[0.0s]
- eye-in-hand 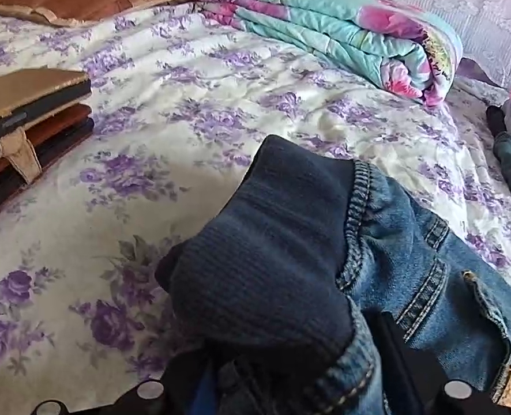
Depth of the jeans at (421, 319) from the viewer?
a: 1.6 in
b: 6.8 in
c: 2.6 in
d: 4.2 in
d
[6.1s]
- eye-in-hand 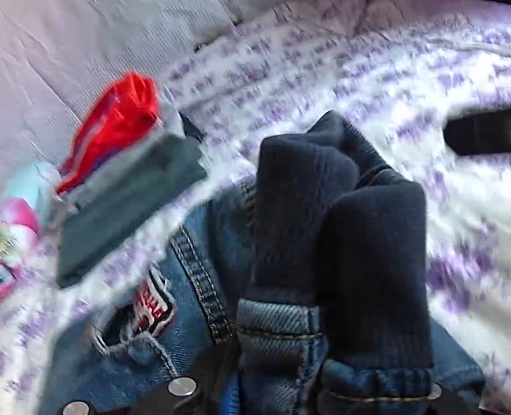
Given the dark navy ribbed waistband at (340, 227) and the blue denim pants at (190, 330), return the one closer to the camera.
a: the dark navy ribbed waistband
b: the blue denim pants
a
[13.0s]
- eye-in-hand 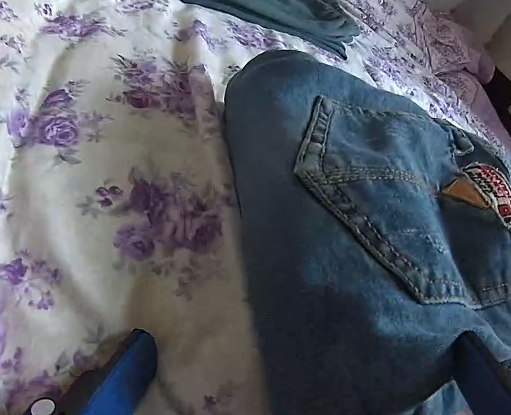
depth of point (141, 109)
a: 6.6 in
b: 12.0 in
a
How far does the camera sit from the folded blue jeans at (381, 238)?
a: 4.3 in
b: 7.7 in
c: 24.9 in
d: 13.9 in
a
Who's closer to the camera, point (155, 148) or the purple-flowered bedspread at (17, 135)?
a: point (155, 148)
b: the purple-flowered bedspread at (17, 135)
b
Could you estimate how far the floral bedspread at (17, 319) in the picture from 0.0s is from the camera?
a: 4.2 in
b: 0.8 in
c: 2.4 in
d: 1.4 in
a
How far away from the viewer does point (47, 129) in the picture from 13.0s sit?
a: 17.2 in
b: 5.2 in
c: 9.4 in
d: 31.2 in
b
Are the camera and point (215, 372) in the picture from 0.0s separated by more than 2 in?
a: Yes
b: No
a
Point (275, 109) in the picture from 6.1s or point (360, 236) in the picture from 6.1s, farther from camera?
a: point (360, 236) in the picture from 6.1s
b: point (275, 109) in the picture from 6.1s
b
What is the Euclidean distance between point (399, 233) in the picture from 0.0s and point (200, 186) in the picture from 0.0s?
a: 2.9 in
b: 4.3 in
b
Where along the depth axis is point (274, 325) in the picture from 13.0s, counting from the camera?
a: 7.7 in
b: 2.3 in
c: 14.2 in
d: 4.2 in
d
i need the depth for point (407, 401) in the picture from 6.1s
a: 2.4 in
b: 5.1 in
a
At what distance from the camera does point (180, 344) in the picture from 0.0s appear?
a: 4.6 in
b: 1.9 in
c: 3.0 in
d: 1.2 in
a
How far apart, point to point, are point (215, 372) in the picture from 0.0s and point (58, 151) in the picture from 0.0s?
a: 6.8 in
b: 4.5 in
a
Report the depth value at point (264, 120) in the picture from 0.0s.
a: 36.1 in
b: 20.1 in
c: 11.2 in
c
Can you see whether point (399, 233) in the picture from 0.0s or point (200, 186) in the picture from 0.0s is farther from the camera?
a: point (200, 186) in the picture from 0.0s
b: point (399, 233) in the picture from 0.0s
a
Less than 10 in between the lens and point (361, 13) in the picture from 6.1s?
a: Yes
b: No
b
